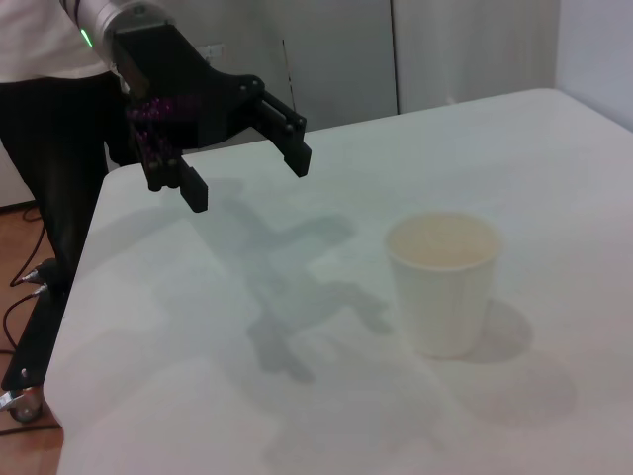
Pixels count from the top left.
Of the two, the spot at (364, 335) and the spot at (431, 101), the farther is the spot at (431, 101).
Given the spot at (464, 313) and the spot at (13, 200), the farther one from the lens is the spot at (13, 200).
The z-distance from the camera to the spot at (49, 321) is 1.641 meters.
